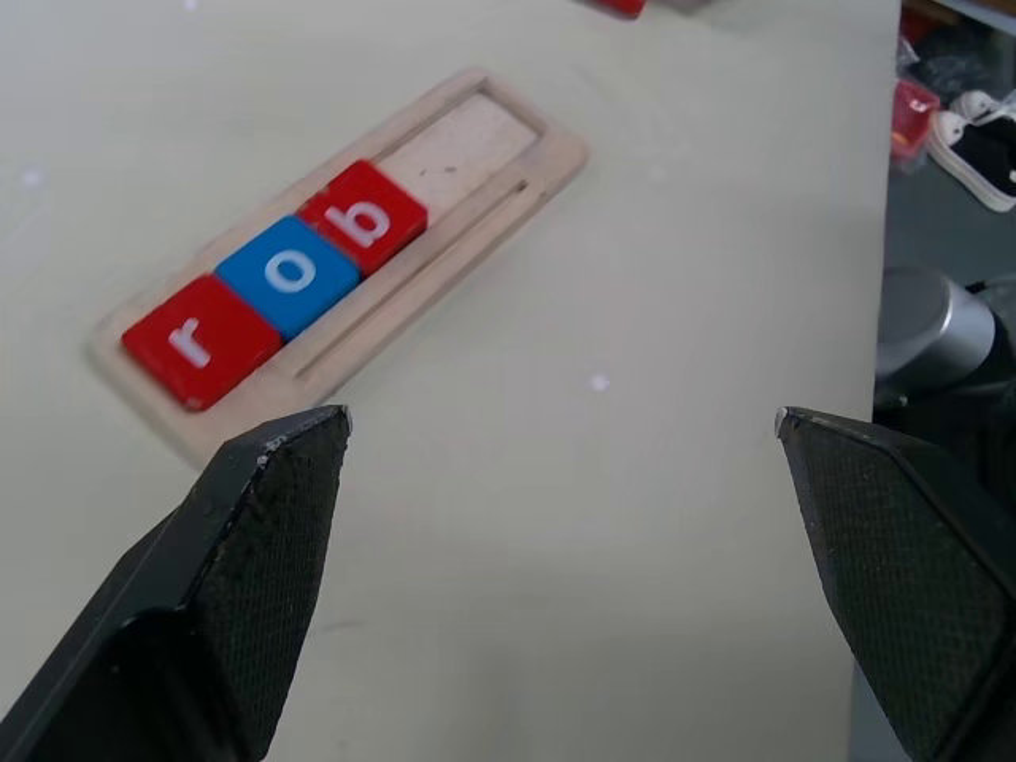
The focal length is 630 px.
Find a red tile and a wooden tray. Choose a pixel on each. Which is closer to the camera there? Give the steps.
Red tile: at (202, 340), depth: about 17.6 cm
Wooden tray: at (470, 150), depth: about 22.6 cm
Depths: 17.6 < 22.6
Closer to the camera: red tile
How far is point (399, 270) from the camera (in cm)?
20.0
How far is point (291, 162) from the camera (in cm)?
21.5
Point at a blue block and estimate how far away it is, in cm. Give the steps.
Pixel: (288, 273)
Edges: (254, 238), (326, 310)
Apparent span = sqrt((326 - 254)^2 + (310 - 238)^2) = 102 px
Real span: about 3.2 cm
Distance = focal length * real span / apparent span = 630 * 3.2 / 102 = 19.8 cm
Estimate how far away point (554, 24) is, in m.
0.26
